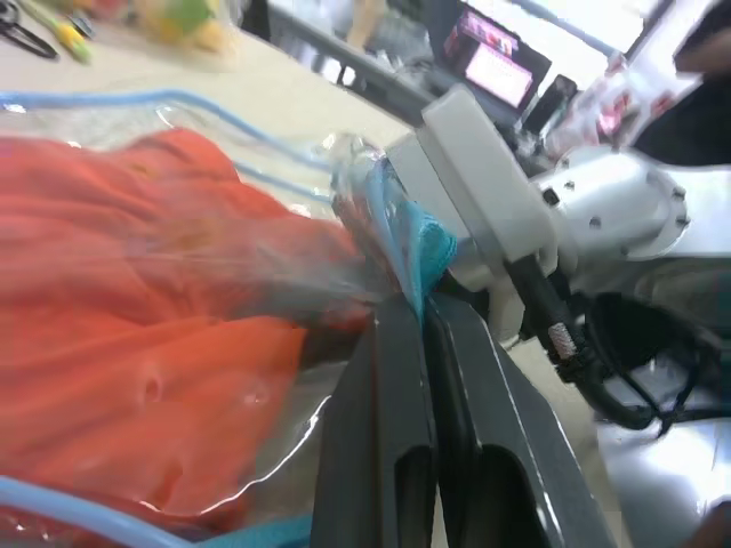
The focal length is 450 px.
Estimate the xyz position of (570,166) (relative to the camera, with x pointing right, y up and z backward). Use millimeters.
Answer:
(81, 44, -177)

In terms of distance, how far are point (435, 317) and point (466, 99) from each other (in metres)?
0.08

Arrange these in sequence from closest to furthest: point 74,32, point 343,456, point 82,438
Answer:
point 343,456 → point 82,438 → point 74,32

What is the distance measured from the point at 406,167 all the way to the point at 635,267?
110 millimetres

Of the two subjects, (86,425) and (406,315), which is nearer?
(406,315)

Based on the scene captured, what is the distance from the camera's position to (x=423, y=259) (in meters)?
0.09

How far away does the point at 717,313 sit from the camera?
0.701ft

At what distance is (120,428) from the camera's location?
4.89 inches

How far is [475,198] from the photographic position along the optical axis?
0.417ft

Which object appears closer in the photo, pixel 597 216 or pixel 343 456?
pixel 343 456

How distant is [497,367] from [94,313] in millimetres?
134

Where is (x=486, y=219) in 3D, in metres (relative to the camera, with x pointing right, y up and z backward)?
(0.034, 0.016, -0.128)

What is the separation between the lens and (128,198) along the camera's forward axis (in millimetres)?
182

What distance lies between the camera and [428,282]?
0.09m

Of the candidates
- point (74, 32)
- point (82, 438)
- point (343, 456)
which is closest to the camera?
point (343, 456)

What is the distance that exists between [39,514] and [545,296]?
150 mm

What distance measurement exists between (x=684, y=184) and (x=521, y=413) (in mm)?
177

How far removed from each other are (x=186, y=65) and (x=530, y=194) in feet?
1.40

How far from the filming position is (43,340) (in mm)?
137

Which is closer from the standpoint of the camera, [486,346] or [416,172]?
[486,346]

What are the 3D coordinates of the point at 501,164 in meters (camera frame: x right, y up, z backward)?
(0.039, 0.032, -0.130)

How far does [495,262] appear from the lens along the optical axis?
13.7 centimetres

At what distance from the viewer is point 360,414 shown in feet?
0.21
